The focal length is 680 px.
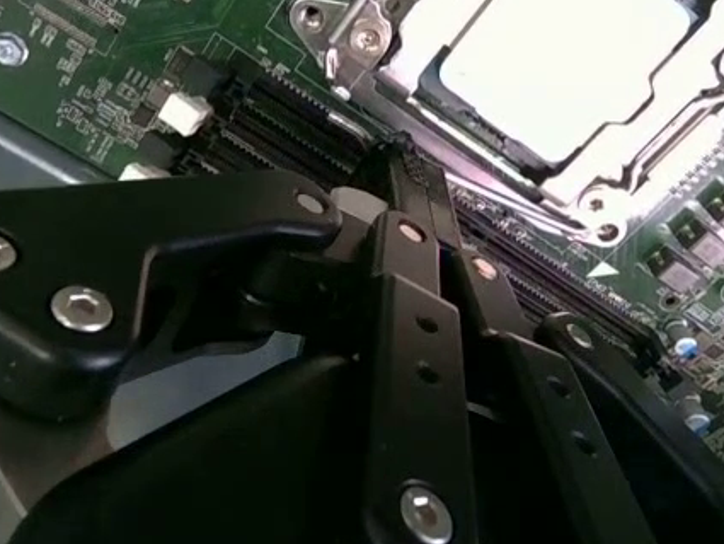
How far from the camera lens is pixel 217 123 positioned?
0.487 ft

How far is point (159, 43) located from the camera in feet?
0.501

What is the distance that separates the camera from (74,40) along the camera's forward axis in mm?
152

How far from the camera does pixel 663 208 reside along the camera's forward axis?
6.98 inches

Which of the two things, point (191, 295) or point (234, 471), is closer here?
point (234, 471)

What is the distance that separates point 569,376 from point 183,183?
6.5 cm

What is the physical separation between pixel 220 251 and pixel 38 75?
0.303ft

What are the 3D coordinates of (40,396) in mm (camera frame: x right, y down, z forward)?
(-34, 13, 71)

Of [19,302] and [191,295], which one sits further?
[191,295]

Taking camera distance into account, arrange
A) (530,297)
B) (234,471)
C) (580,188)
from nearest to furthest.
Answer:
(234,471) → (580,188) → (530,297)

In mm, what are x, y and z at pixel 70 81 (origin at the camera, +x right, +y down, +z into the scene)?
(-70, -46, 158)

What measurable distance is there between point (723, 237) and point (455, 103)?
0.083 metres

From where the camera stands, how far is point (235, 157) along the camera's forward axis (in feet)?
0.544

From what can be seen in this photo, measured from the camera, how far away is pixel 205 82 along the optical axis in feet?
0.459

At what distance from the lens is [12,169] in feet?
0.524

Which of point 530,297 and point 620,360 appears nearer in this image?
point 620,360

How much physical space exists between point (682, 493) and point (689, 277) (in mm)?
100

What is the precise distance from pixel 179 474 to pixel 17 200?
4.2 centimetres

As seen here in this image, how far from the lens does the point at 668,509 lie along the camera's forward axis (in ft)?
0.318

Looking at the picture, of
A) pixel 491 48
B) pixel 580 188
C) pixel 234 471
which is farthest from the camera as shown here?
pixel 580 188

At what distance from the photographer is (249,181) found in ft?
0.365

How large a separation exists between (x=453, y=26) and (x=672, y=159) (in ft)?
0.216

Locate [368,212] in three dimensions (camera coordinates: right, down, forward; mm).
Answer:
(1, -12, 132)
